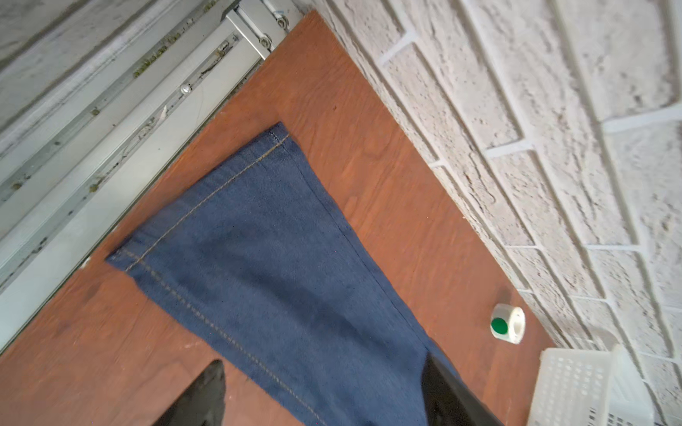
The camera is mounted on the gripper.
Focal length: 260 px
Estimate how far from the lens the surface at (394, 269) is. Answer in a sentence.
I'd say 320 millimetres.
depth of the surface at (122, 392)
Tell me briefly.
About 167 millimetres.
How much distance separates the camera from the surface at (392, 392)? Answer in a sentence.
It's about 294 millimetres away.
